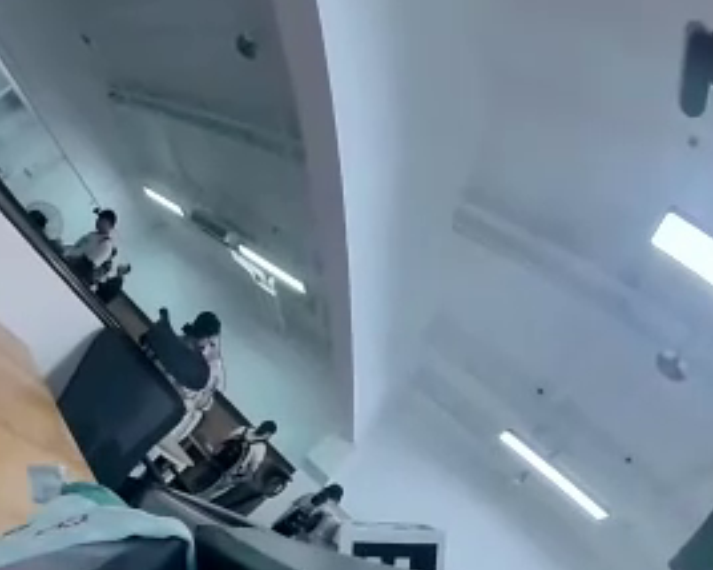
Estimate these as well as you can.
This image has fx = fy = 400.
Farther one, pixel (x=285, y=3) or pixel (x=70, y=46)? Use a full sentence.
In terms of distance to the camera, between pixel (x=285, y=3) and pixel (x=70, y=46) the larger belongs to pixel (x=70, y=46).
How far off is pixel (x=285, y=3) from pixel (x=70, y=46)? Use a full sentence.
The vector from pixel (x=70, y=46) to pixel (x=285, y=3) has a length of 14.5ft.
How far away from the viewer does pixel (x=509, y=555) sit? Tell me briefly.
Measured from the camera, pixel (x=509, y=555) is 12.9ft away.
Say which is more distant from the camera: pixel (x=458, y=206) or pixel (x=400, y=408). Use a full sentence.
Given pixel (x=458, y=206) and pixel (x=400, y=408), the farther one from the lens is pixel (x=400, y=408).
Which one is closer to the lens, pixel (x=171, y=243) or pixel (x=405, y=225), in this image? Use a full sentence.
Weighing pixel (x=171, y=243) against pixel (x=405, y=225) for camera distance, the nearer is pixel (x=405, y=225).
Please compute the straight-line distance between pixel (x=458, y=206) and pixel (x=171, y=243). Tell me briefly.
The Euclidean distance from pixel (x=458, y=206) to pixel (x=171, y=243) measures 11.6ft.
